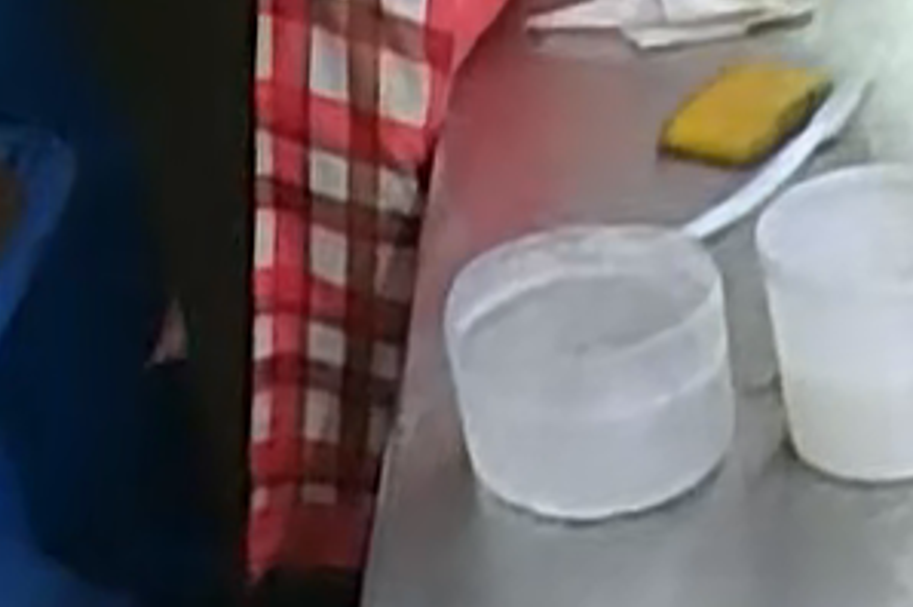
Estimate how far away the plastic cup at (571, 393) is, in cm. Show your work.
Opposite edges: (587, 226), (587, 524)
Physical span: about 10.0 cm
Span in pixels = 524 - 226 = 298 px
Focal length: about 2260 px
Distance from the camera = focal length * physical span / span in pixels = 2260 * 10.0 / 298 = 75.8 cm
